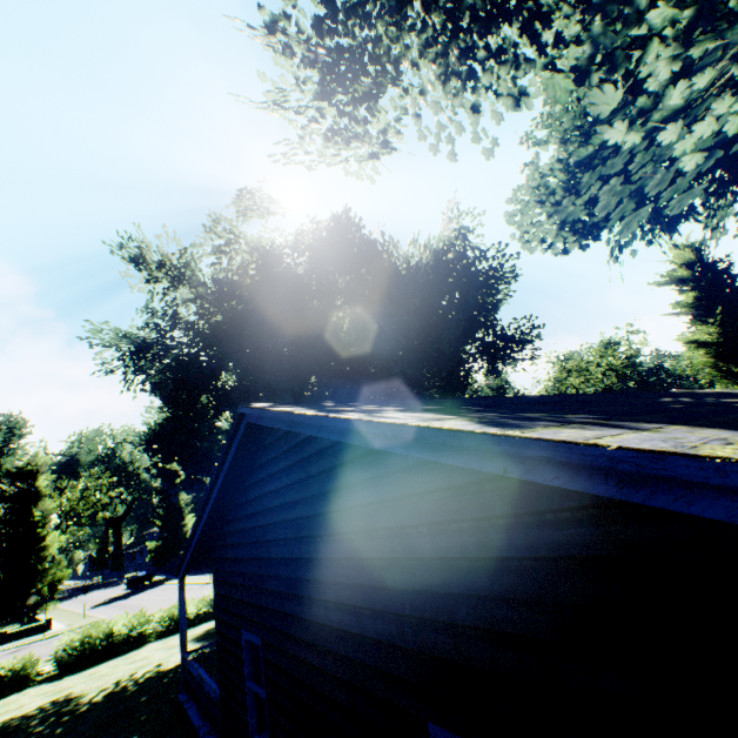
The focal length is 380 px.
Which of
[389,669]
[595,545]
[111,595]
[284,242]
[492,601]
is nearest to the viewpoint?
[595,545]

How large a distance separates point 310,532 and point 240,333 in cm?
1980

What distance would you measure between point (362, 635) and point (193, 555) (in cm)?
590

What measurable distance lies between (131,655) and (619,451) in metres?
23.4

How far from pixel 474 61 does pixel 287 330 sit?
14770mm

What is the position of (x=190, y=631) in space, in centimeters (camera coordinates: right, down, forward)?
(-903, 1330, 1904)

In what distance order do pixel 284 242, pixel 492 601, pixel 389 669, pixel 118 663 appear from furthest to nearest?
pixel 284 242 > pixel 118 663 > pixel 389 669 > pixel 492 601

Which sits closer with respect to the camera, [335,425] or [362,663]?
[335,425]

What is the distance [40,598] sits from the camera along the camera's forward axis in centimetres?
3515

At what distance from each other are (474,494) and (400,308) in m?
19.0

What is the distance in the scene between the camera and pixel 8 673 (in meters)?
15.6

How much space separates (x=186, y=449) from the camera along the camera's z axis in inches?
819

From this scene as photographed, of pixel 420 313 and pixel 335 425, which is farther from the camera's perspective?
pixel 420 313

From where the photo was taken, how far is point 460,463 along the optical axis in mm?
2044

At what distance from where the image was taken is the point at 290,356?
21933 mm

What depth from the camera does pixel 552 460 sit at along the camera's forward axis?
163 centimetres

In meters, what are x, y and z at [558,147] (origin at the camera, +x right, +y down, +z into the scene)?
(5.98, -6.99, 11.88)

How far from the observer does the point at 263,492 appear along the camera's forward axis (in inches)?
234

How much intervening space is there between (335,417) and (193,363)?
66.1ft

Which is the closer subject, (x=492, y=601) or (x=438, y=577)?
(x=492, y=601)

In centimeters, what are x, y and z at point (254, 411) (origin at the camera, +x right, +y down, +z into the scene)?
(-140, 52, 456)

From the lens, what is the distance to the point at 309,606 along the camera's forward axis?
4.57 meters

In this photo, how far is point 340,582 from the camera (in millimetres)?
4011
